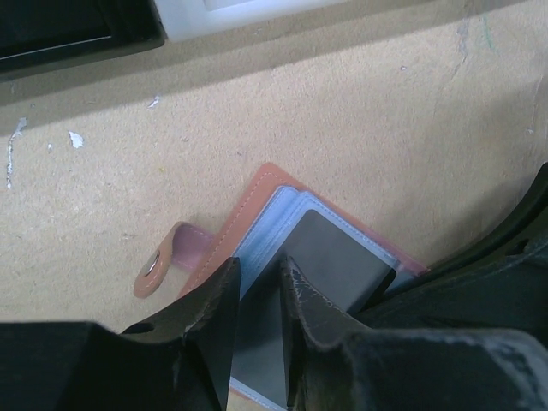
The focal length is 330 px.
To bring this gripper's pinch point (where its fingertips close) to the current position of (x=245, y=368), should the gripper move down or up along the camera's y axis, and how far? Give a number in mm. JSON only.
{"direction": "down", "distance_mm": 50}

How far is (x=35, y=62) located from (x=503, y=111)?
8.19 inches

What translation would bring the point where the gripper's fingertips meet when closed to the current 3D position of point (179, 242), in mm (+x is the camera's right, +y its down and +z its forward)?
(-37, -9, 5)

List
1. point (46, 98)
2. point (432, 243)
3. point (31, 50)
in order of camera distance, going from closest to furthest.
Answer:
1. point (31, 50)
2. point (46, 98)
3. point (432, 243)

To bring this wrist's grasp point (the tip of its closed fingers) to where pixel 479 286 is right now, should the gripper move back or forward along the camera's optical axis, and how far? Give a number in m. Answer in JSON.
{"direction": "back", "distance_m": 0.018}

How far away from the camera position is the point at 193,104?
0.480 ft

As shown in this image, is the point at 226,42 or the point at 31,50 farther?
the point at 226,42

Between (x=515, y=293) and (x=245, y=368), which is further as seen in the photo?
(x=245, y=368)

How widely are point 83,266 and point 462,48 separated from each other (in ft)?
0.683

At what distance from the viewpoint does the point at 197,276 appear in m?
0.157

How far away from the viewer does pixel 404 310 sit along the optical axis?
144 mm

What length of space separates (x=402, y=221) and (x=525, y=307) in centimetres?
6.3

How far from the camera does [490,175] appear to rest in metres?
0.176

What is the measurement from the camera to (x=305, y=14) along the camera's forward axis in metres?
0.149

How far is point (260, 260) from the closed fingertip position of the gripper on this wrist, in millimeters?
3

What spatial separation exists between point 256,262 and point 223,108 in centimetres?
7.1

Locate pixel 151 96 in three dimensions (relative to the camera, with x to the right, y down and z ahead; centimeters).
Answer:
(-5.5, -4.8, 14.3)

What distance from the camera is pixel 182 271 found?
0.155 m

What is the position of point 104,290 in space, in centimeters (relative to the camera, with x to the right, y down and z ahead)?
(-7.9, 3.7, 15.0)

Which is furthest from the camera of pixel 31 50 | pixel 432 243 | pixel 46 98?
pixel 432 243

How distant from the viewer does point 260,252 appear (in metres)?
0.151

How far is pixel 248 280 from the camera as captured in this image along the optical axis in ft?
0.494

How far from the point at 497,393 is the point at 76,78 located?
0.542 ft

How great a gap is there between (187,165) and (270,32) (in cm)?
7.0

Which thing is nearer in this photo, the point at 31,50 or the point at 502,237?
the point at 31,50

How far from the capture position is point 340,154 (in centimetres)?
16.0

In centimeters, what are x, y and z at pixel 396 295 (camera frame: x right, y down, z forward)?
(5.5, 4.1, 15.5)
